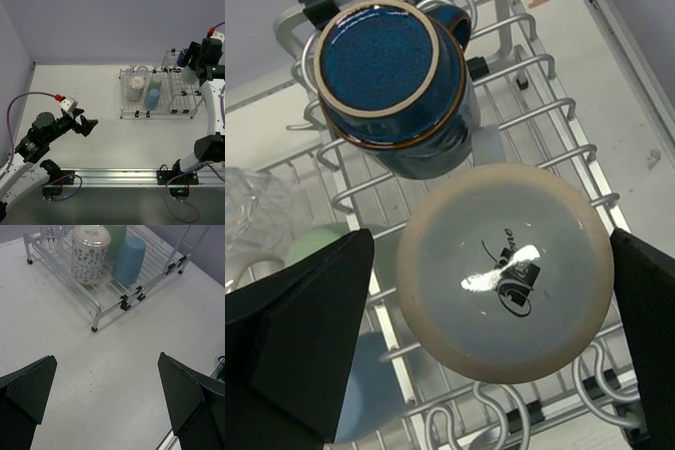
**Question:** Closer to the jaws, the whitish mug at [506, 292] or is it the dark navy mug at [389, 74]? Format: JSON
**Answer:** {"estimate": "whitish mug"}

